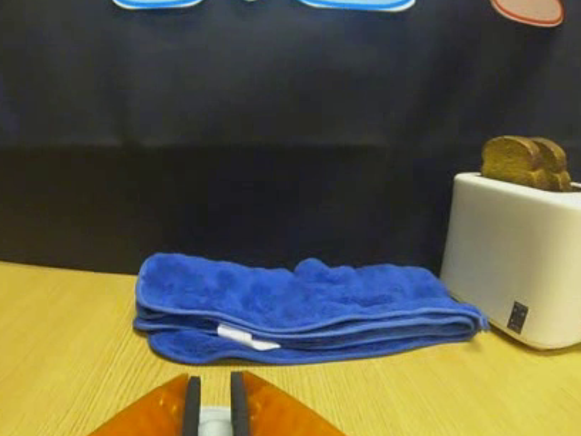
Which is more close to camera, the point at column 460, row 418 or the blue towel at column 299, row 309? The point at column 460, row 418
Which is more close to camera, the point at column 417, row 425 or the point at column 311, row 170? The point at column 417, row 425
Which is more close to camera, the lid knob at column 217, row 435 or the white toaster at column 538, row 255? The lid knob
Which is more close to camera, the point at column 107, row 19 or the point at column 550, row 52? The point at column 107, row 19
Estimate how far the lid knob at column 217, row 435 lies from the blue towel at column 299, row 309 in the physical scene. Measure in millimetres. Approximately 341 mm
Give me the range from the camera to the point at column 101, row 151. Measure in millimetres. Approximately 540 mm
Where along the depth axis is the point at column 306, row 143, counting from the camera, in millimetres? Approximately 569 mm
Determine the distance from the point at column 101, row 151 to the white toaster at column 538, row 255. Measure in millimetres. Approximately 519 mm
